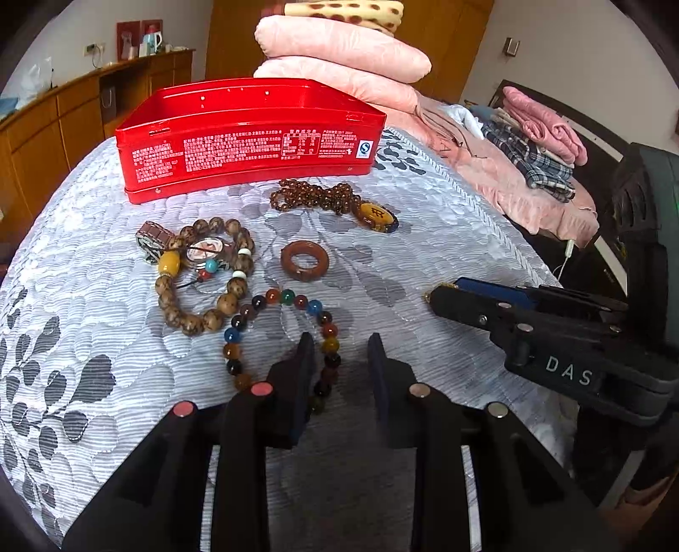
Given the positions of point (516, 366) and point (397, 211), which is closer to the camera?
point (516, 366)

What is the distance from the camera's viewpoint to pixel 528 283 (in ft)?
0.653

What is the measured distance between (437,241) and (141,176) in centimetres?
24.8

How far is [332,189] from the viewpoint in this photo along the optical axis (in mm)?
210

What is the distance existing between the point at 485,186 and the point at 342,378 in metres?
0.965

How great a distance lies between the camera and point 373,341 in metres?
0.116

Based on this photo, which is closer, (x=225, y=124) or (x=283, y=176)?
(x=225, y=124)

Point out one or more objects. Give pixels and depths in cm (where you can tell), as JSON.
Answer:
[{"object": "multicolour bead bracelet", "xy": [280, 336]}, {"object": "amber oval pendant", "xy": [376, 215], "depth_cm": 19.7}]

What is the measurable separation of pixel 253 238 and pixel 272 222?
0.076ft

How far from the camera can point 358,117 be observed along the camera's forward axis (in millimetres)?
201

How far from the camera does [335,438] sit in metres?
0.097

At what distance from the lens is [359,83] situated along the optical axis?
745 millimetres

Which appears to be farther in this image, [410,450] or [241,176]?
[241,176]

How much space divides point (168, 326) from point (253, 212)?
10.6 cm

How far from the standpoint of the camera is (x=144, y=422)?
3.03 inches

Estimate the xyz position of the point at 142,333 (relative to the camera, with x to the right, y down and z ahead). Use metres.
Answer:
(-0.103, 0.028, 0.104)

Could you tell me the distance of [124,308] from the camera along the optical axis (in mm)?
108

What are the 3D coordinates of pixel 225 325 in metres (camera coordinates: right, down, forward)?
(-0.058, 0.023, 0.120)
